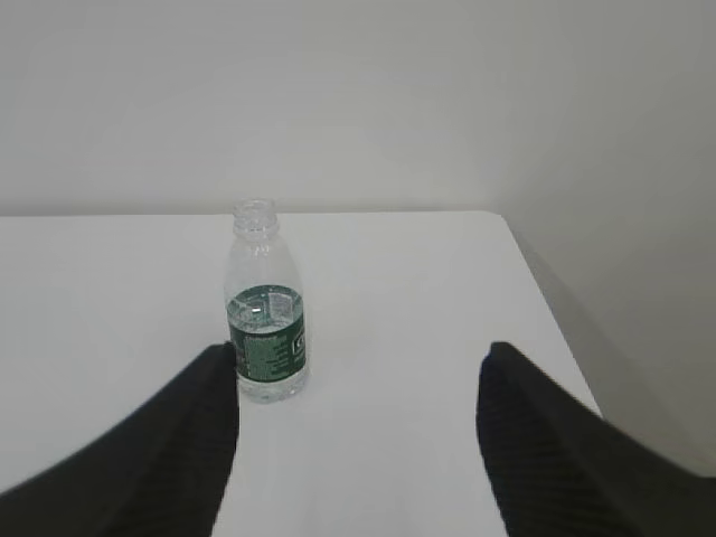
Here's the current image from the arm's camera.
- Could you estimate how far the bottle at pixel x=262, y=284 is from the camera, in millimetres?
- I'd say 391 mm.
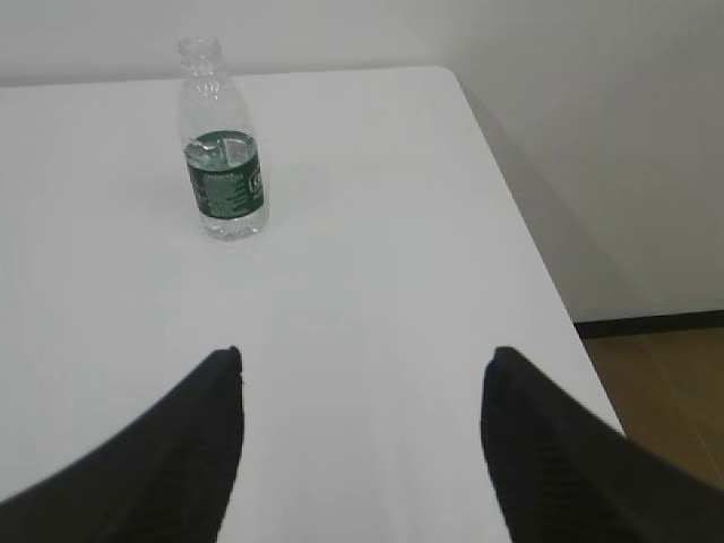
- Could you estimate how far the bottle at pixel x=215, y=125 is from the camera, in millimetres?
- I'd say 426 mm.
